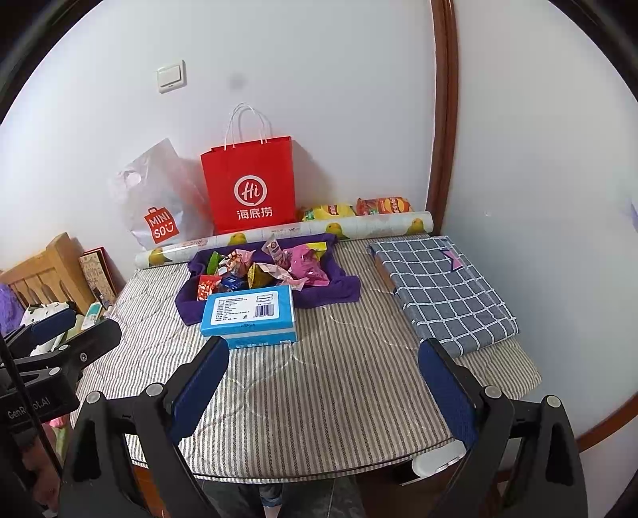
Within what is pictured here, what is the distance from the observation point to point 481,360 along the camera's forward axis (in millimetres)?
339

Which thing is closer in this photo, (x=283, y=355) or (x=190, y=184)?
(x=283, y=355)

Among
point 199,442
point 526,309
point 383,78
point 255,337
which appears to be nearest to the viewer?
point 199,442

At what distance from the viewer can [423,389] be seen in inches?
12.47

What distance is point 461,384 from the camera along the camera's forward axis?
0.072 metres

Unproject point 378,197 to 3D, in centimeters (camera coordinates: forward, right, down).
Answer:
(76.6, 17.8, -23.9)

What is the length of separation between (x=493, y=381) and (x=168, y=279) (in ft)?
2.434

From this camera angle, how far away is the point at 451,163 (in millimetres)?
656

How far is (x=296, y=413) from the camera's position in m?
0.297

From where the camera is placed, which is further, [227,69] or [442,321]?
[227,69]

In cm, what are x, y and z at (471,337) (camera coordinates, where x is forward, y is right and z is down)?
(35.5, 25.2, 11.4)

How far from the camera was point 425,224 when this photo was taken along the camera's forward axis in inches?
25.88

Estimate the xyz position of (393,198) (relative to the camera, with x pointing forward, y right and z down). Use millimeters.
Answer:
(729, 220, -229)

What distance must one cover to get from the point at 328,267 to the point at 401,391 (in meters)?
0.295

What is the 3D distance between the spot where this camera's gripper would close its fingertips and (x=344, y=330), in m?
0.297

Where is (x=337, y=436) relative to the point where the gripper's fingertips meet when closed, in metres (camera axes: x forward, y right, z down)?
(0.141, 0.017, 0.181)

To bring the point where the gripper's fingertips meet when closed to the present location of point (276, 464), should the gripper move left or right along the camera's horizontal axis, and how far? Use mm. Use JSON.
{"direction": "left", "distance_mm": 62}

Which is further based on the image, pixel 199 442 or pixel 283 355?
pixel 283 355

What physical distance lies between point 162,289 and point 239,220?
274mm

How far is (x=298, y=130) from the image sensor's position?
59.9 centimetres

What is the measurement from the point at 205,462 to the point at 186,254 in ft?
1.651

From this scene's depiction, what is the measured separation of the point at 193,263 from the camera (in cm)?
53.1

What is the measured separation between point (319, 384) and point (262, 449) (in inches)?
5.13

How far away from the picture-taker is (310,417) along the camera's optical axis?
29.3 centimetres

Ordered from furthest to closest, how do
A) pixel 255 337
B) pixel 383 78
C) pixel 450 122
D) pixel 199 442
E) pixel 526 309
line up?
pixel 450 122, pixel 383 78, pixel 526 309, pixel 255 337, pixel 199 442

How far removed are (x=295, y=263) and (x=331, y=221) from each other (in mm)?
189

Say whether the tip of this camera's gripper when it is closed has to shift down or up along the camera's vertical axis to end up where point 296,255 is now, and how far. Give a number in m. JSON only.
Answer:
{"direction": "up", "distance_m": 0.067}
